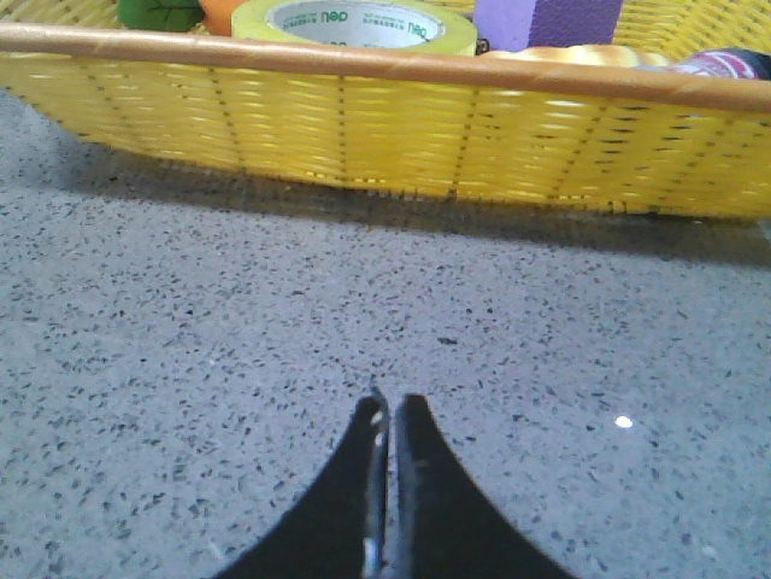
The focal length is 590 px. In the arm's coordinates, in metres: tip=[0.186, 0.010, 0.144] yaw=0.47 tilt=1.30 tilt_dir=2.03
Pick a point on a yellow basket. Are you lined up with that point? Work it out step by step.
Yellow basket: at (398, 134)
Spot straight below the gripper: (387, 544)
Error right in the image ≈ 0.005 m
Error up in the image ≈ 0.131 m
Image right, in the arm's axes = (cos(yaw), sin(yaw)) = (cos(0.47), sin(0.47)) = (0.892, 0.453)
Image up, in the arm's axes = (-sin(yaw), cos(yaw)) = (-0.453, 0.892)
Move = error right × image right + error up × image up = 0.005 × (0.892, 0.453) + 0.131 × (-0.453, 0.892) = (-0.055, 0.119) m
New position = tip + move = (0.186, 0.010) + (-0.055, 0.119) = (0.131, 0.129) m
Distance to move = √((-0.055)² + 0.119²) = 0.131 m
Lined up (within 0.02 m)? 0.131 ≥ 0.02, so no
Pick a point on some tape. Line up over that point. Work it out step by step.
Tape: at (357, 24)
Spot straight below the gripper: (387, 544)
Error right in the image ≈ -0.013 m
Error up in the image ≈ 0.252 m
Image right, in the arm's axes = (cos(yaw), sin(yaw)) = (cos(0.47), sin(0.47)) = (0.892, 0.453)
Image up, in the arm's axes = (-sin(yaw), cos(yaw)) = (-0.453, 0.892)
Move = error right × image right + error up × image up = -0.013 × (0.892, 0.453) + 0.252 × (-0.453, 0.892) = (-0.126, 0.219) m
New position = tip + move = (0.186, 0.010) + (-0.126, 0.219) = (0.060, 0.229) m
Distance to move = √((-0.126)² + 0.219²) = 0.253 m
Lined up already (within 0.02 m)? 0.253 ≥ 0.02, so no
